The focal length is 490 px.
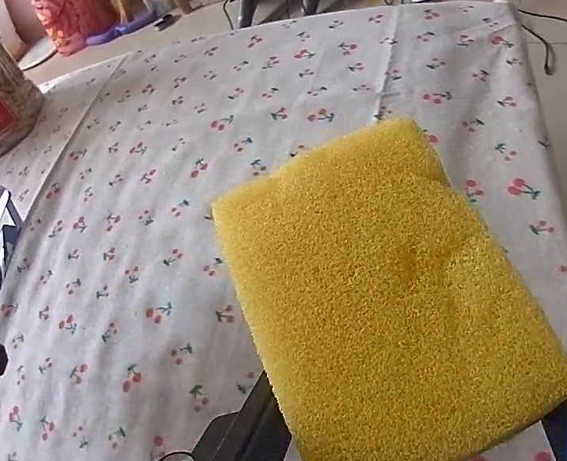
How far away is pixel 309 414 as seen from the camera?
0.309 ft

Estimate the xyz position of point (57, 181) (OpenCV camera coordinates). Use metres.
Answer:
(-0.205, -0.043, 0.400)

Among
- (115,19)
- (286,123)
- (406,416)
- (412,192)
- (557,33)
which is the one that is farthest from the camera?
(115,19)

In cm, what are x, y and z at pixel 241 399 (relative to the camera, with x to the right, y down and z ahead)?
(-2.3, 8.0, 22.5)

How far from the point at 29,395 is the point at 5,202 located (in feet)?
0.533

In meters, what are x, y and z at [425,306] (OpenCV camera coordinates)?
(0.029, 0.016, 0.098)

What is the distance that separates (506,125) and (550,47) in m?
0.655

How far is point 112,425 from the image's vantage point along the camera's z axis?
24.4 cm

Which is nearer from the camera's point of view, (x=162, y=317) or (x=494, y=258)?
(x=494, y=258)

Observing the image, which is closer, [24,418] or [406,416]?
[406,416]

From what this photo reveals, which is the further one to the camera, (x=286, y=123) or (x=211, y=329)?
(x=286, y=123)

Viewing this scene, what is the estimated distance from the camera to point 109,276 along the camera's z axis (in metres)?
0.310

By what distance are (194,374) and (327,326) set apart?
162 mm

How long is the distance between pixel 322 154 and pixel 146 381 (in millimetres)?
185

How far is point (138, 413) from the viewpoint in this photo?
0.794 ft

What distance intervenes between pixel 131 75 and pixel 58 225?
0.587 ft

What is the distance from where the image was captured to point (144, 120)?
1.328 ft

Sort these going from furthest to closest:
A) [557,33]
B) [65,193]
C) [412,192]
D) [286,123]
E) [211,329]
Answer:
[557,33] → [65,193] → [286,123] → [211,329] → [412,192]

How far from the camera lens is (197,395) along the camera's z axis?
0.773ft

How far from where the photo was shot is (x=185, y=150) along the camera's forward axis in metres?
0.356

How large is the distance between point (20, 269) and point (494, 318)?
1.207 ft

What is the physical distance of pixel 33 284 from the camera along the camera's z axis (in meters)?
0.342

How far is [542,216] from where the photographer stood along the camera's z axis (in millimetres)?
228
